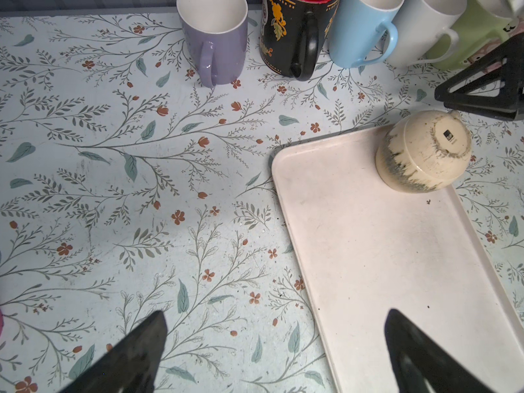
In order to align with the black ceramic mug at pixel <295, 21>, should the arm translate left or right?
right
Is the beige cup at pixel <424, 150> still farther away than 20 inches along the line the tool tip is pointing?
no
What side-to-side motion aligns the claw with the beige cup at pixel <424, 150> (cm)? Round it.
right 18 centimeters
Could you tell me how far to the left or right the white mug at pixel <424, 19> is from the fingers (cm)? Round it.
right 22 centimeters
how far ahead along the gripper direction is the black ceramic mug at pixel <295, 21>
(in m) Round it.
approximately 0.29 meters
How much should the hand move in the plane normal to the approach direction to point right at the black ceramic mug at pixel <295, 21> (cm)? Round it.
right 3 centimeters / up 15 centimeters
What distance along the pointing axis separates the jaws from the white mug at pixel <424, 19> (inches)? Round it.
approximately 13 inches
